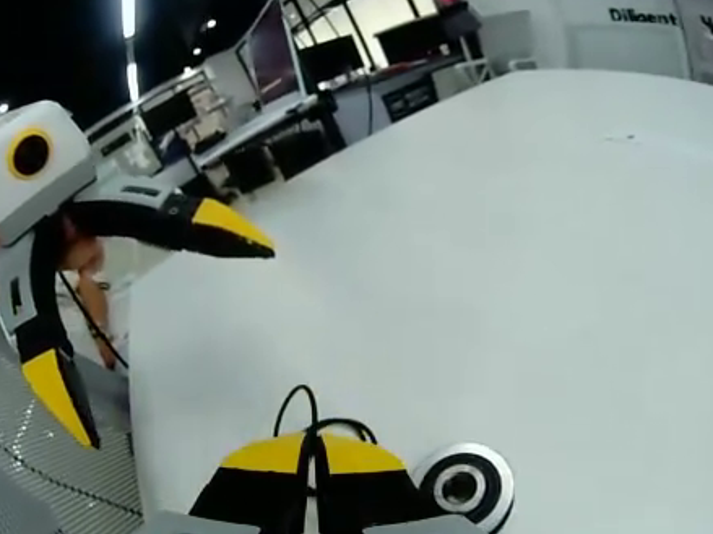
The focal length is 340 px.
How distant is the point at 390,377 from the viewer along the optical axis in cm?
18.6

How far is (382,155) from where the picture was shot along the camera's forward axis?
0.519 m

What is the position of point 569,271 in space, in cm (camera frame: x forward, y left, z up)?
(19.7, -14.3, -0.4)

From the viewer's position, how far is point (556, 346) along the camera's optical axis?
0.160 metres

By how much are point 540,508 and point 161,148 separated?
4017 millimetres

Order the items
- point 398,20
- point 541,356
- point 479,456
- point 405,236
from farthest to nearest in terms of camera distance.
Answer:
point 398,20
point 405,236
point 541,356
point 479,456

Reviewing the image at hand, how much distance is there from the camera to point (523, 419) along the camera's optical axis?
13.6 centimetres

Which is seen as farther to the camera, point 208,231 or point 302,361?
point 302,361

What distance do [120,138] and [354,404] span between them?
5.020 meters

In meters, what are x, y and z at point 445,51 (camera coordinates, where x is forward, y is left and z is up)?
(2.154, -0.725, 1.605)

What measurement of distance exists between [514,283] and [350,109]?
78.98 inches

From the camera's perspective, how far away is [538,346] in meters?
0.165

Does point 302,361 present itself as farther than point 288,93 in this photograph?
No

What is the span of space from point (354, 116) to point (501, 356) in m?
2.051

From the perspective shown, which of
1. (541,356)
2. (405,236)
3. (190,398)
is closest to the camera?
(541,356)

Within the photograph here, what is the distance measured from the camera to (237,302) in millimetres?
305

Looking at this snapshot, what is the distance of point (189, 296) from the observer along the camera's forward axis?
35.4 centimetres

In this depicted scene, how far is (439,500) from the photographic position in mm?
104

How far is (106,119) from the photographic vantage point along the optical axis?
345.9cm

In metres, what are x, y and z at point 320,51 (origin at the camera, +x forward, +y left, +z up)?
(2.181, 0.218, 1.607)

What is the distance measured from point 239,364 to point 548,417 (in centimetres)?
20.3

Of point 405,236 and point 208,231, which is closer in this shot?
point 208,231

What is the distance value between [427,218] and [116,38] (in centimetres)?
401.3
